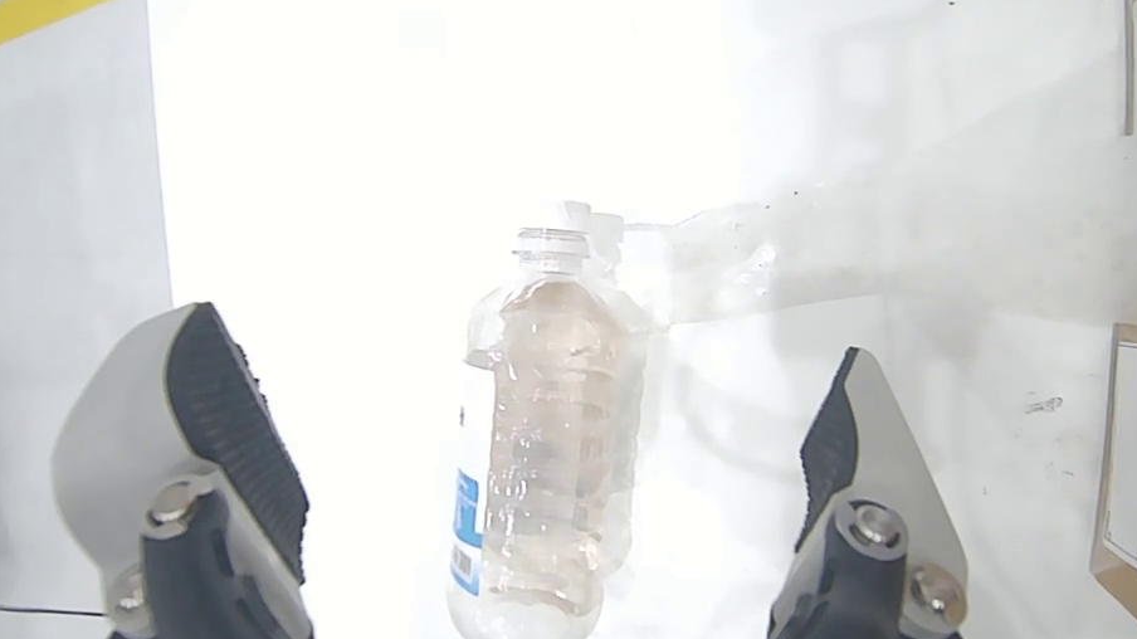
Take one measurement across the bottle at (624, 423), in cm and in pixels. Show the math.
Physical size ≈ 15.2 cm
Edge pixels: (616, 216), (629, 551)
Size in pixels = √((629 − 616)² + (551 − 216)²) = 335 px
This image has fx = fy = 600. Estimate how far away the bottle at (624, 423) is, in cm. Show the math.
Depth = focal length × physical size ÷ size in pixels = 600 × 15.2 ÷ 335 = 27.2 cm
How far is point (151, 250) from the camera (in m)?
1.176
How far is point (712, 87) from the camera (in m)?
0.248
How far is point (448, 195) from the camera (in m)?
0.289
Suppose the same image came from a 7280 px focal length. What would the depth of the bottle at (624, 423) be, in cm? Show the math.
Depth = focal length × physical size ÷ size in pixels = 7280 × 15.2 ÷ 335 = 330.3 cm
